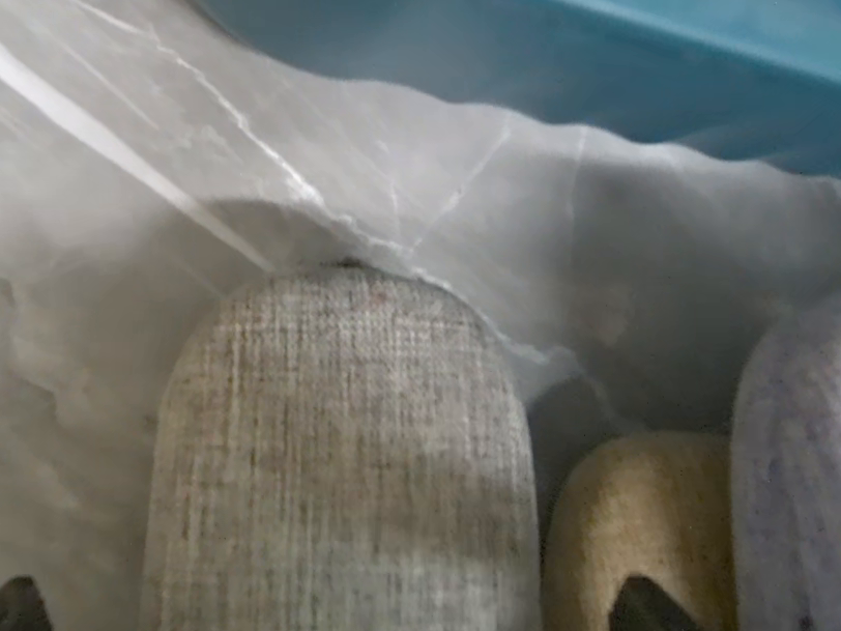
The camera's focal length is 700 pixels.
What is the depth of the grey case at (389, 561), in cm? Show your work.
Physical size ~ 5.6 cm
Endpoints: (145, 561), (539, 561)
Size in the image = 539 - 145 = 394 px
Distance from the camera = focal length * physical size / size in the image = 700 * 5.6 / 394 = 9.9 cm
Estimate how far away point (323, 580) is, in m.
0.091
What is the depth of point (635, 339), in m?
0.156
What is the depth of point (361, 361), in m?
0.101
